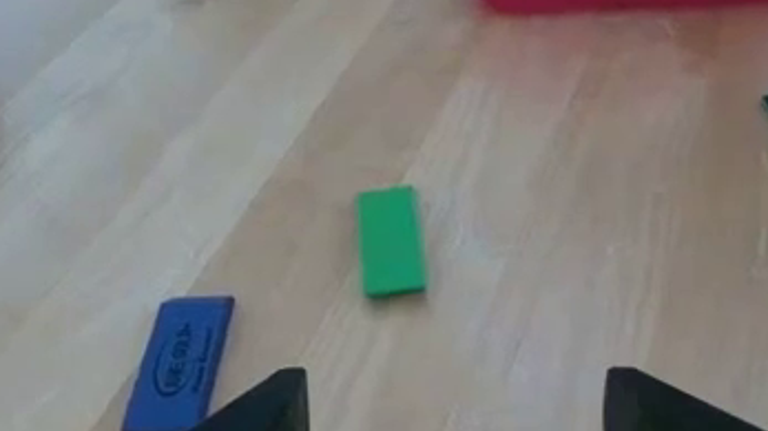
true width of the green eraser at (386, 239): 2.0 centimeters
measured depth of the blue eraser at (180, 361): 20.4 centimeters
